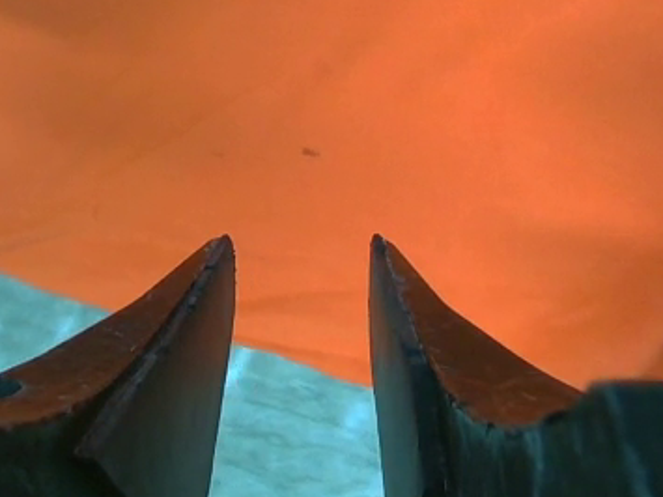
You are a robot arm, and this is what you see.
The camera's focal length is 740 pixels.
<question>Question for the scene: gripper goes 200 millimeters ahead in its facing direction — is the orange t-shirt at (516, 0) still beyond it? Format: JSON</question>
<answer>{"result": false}</answer>
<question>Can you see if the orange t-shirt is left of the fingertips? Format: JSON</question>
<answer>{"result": false}</answer>
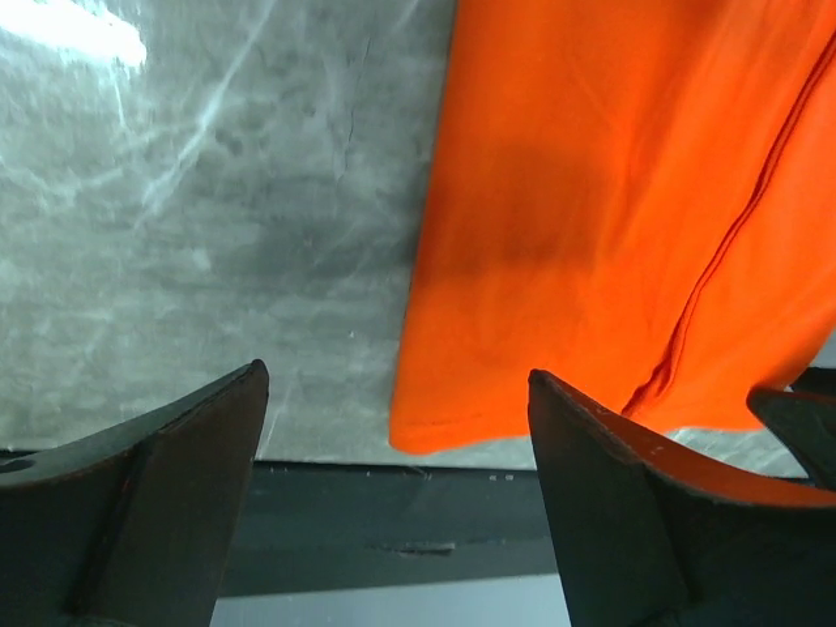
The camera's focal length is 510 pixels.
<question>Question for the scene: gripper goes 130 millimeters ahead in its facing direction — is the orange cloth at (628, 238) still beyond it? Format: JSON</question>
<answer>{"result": false}</answer>
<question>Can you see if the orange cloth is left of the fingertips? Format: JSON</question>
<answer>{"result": false}</answer>
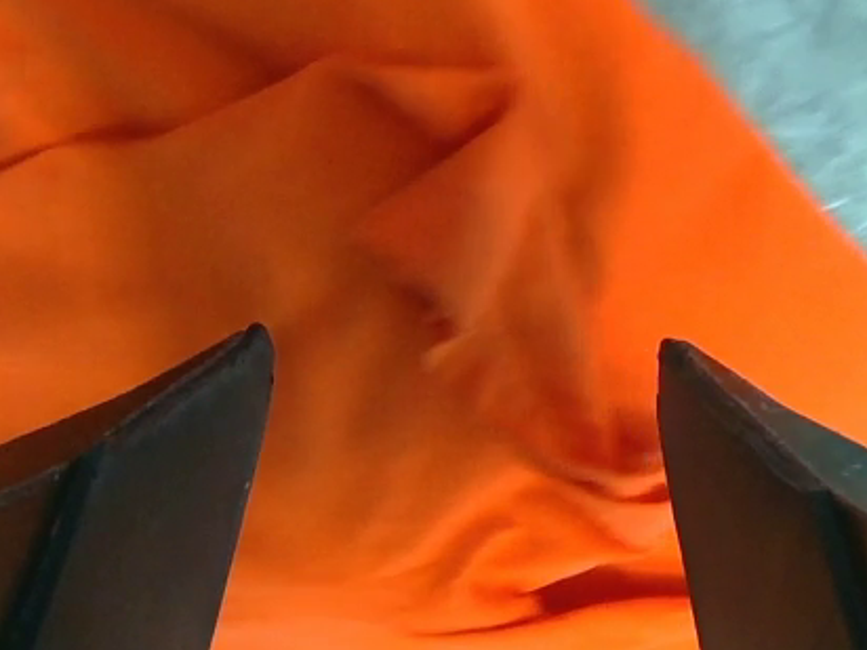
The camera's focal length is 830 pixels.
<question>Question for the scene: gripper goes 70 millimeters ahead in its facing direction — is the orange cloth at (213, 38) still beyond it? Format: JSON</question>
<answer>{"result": false}</answer>
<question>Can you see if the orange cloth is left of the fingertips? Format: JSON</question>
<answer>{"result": true}</answer>
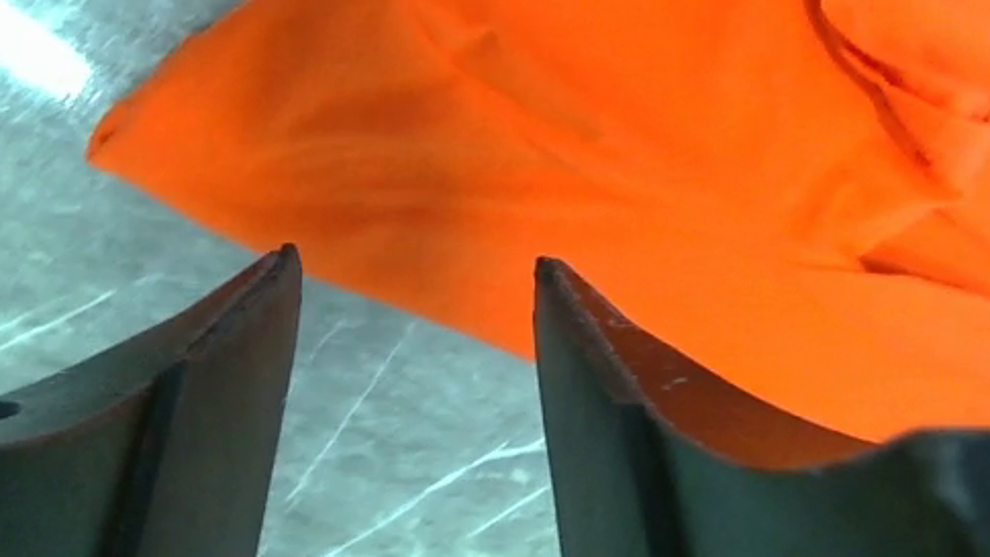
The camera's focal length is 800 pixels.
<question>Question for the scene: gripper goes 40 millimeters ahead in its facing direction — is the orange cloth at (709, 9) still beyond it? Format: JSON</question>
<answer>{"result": true}</answer>
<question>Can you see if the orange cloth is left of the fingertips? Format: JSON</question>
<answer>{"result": false}</answer>
